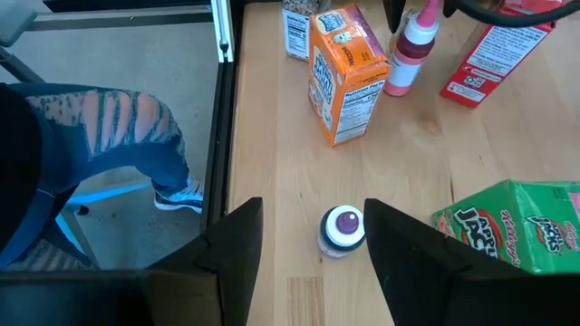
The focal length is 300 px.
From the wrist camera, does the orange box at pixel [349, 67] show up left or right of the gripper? I'm going with right.
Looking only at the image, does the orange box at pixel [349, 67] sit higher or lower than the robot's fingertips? The orange box at pixel [349, 67] is higher in the image.
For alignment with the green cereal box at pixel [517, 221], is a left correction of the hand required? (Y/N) N.
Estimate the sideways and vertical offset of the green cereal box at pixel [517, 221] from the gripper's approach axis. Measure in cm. Go 12.8 centimeters to the right and 4.1 centimeters down.
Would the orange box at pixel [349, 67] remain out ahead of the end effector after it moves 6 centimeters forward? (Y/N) Y.
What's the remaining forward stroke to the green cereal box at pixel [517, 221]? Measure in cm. Still 5.8 centimeters.
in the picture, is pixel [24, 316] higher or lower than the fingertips Pixel [24, 316] is lower in the picture.
